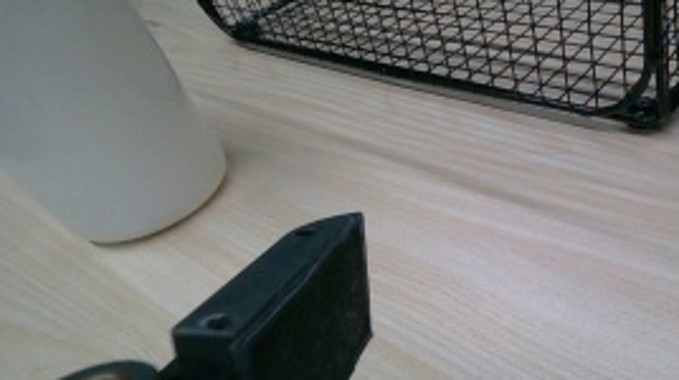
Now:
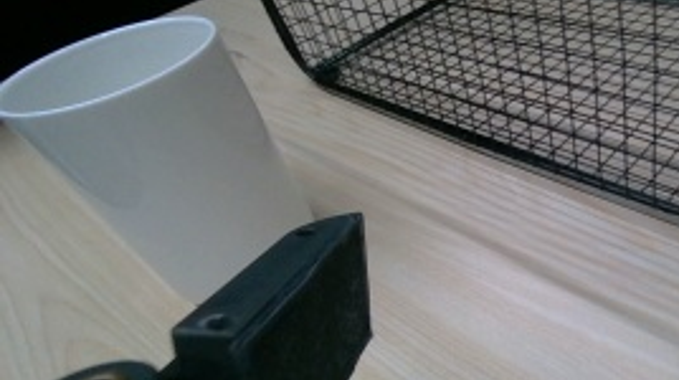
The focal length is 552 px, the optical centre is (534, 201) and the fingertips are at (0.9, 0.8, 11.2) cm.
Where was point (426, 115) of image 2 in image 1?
[346, 56]
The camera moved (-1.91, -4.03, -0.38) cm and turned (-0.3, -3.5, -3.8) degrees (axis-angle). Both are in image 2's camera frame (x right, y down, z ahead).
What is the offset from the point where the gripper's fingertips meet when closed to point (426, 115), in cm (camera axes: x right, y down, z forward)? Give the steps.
Match in image 1: (346, 56)
Lens distortion: small
Without the rotation = (346, 56) rotated by (0.3, 3.5, 3.8) degrees = (393, 45)
Shift in y = 45 - 115 = -70 px
Pixels from centre = 45 - 201 = -156 px
Depth = (focal length * move down - pixels from centre * move ahead) / shift = (552 * (-4.03) - (-156) * (-0.38)) / (-70) = (-2224.56 - 59.28) / (-70) = -2283.84 / (-70) = 32.6 cm
Right of the camera = (x - centre x) * depth / focal length = (426 - 534) * 32.6 / 552 = -6.4 cm
Down from the camera = (y - centre y) * depth / focal length = (115 - 201) * 32.6 / 552 = -5.1 cm
Offset = (right, down, depth) - fingertips = (-6.4, -5.1, 32.6) - (0.9, 0.8, 11.2) = (-7.3, -5.9, 21.4) cm
Between the fingers? no
